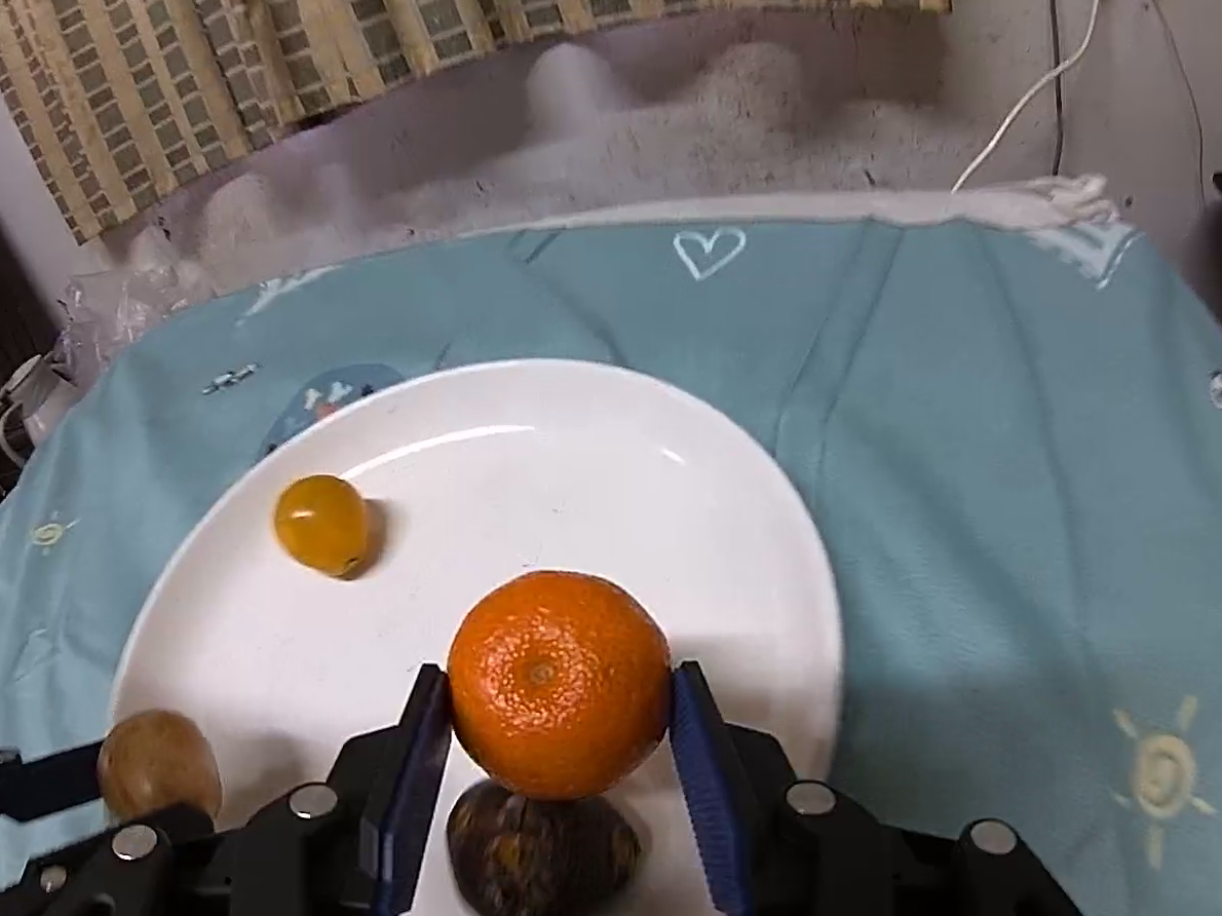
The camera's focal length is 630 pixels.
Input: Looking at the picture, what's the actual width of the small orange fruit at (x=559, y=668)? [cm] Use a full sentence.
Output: The small orange fruit at (x=559, y=668) has a width of 4.0 centimetres.
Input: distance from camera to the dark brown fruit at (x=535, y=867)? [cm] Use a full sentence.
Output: The dark brown fruit at (x=535, y=867) sits 13.0 centimetres from the camera.
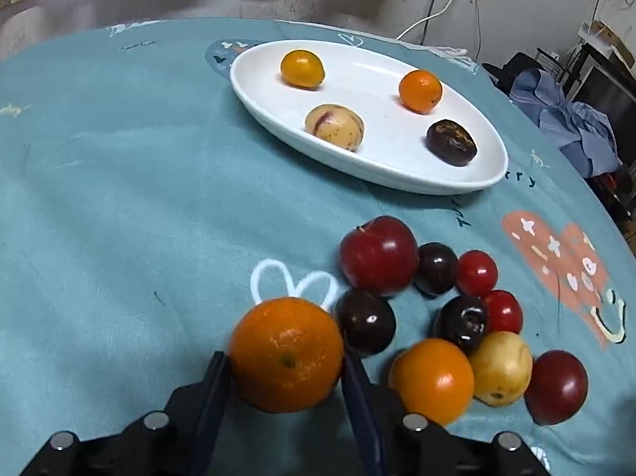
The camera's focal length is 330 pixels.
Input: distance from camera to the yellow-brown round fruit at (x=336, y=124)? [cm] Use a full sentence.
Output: The yellow-brown round fruit at (x=336, y=124) sits 19.9 centimetres from the camera.
